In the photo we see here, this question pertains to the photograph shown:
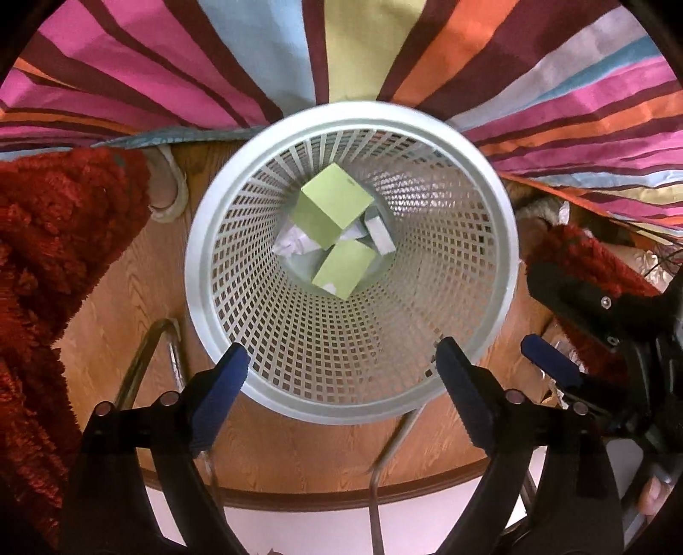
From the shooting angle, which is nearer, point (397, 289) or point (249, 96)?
point (249, 96)

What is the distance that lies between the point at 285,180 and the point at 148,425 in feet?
0.721

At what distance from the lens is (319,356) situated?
0.272 metres

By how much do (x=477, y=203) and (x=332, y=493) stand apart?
0.918m

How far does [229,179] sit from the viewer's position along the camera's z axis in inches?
5.28

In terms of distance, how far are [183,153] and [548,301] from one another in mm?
438

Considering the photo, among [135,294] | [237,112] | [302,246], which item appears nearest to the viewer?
[237,112]

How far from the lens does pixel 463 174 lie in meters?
0.167

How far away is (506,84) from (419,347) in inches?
9.57

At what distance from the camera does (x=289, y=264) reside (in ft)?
1.239

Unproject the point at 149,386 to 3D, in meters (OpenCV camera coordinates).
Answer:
(-0.431, 0.246, 0.434)

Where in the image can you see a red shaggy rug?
[38,256]

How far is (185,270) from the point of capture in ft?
0.484

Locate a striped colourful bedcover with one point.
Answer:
(213, 64)

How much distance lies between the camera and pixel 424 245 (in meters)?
0.301

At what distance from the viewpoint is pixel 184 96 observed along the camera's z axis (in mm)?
104

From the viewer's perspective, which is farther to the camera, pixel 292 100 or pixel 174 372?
pixel 174 372

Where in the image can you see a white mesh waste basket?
(490, 299)

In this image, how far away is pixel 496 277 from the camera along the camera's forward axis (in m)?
0.196

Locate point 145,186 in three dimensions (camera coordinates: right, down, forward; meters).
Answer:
(-0.191, -0.088, 0.193)
